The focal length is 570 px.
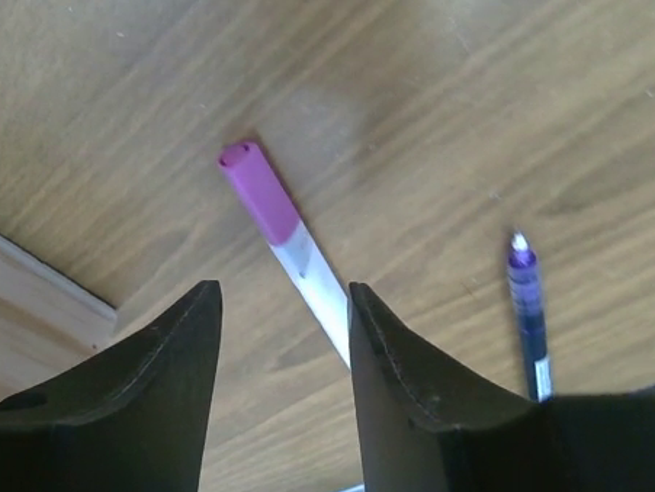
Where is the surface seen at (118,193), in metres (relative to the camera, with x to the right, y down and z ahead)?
(-0.064, -0.016, 0.170)

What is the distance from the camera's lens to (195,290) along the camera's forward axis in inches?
5.33

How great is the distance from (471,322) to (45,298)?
0.485ft

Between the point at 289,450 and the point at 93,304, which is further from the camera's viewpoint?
the point at 289,450

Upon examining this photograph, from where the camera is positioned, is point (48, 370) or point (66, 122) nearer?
point (66, 122)

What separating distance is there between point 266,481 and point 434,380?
0.841 feet

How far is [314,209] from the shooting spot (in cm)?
17.2

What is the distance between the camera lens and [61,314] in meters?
0.188

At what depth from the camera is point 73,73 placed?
0.142 m

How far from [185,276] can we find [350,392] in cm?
9.3

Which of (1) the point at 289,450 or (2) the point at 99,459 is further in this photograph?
(1) the point at 289,450

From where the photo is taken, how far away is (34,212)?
17.6 cm

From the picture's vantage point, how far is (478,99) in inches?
5.69

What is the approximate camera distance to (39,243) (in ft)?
0.610

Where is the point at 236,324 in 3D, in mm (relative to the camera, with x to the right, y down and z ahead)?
(-34, 29, 214)

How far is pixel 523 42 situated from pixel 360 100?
0.041 metres

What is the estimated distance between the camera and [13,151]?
16.0 centimetres
